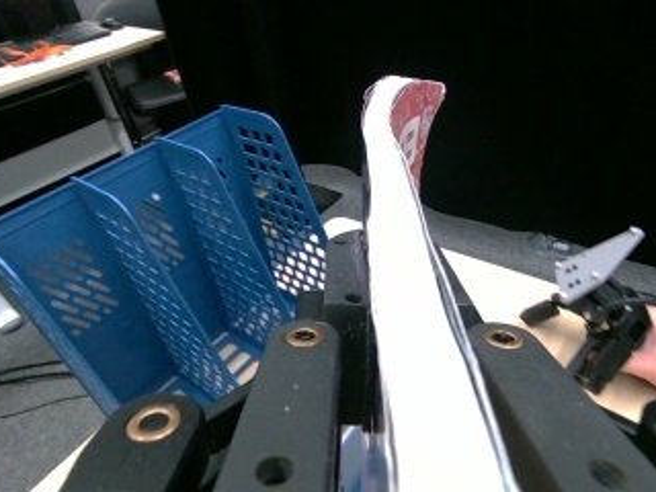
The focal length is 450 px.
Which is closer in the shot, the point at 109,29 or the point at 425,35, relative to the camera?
the point at 425,35

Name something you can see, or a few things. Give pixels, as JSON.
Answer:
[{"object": "magazine", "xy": [413, 308]}, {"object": "blue file rack", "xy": [160, 255]}]

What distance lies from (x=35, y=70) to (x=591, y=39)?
5.039ft

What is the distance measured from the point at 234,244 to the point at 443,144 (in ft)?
4.091

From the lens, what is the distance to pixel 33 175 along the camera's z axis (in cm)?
177.9

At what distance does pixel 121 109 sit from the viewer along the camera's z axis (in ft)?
6.514

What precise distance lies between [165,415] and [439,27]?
143.1cm

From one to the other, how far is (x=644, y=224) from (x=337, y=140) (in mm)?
1128

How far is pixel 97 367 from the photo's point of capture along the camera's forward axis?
451mm

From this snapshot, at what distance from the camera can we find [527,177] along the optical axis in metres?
1.434

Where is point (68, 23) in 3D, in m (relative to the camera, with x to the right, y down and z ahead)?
(-1.067, -0.918, 1.850)

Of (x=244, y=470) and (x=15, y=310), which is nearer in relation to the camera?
(x=244, y=470)

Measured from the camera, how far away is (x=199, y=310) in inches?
20.96

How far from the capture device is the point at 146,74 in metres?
2.166

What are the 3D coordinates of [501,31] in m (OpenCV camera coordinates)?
(0.480, -0.593, 1.210)

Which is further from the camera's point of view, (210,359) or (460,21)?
(460,21)

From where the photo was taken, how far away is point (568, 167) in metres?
1.339

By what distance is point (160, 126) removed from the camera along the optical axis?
233.9 cm
